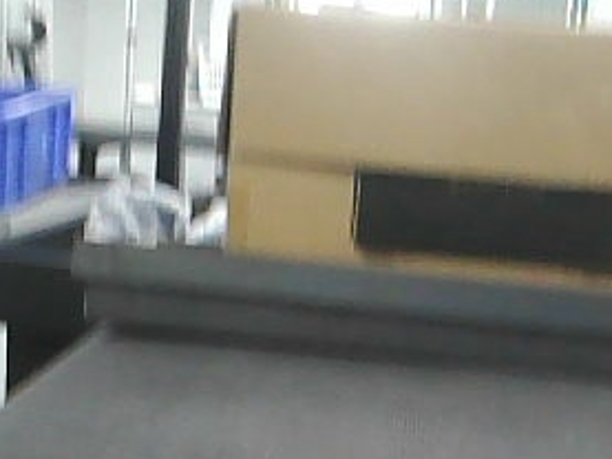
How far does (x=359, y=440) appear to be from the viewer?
2.362 ft

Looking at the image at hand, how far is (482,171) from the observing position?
0.912m

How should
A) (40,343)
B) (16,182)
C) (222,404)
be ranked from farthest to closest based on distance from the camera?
(16,182) > (40,343) > (222,404)

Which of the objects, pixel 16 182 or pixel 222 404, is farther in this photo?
pixel 16 182

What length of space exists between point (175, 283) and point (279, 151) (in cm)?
14.2

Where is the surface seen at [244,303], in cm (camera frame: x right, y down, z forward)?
(-5.3, 6.2, 92.8)

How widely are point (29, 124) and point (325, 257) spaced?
2.715 ft

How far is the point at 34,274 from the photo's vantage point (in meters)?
1.319

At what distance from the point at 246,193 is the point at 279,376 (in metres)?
0.178

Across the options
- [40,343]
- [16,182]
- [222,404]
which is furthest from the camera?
[16,182]

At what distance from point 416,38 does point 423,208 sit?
0.456 ft

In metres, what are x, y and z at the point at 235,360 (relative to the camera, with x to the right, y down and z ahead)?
(-0.058, 0.107, 0.887)

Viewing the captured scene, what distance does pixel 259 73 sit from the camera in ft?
2.996

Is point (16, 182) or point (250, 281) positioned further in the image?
point (16, 182)

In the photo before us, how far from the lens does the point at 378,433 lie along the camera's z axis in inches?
29.06

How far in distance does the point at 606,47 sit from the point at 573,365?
258 millimetres

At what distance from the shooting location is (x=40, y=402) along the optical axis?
0.763m

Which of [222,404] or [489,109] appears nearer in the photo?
[222,404]

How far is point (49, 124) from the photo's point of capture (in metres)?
1.711

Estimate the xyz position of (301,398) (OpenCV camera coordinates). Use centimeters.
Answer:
(-0.4, 12.4, 80.5)

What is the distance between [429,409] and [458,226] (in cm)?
18.9

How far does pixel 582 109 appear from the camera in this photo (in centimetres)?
89.9

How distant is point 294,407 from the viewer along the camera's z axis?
780mm
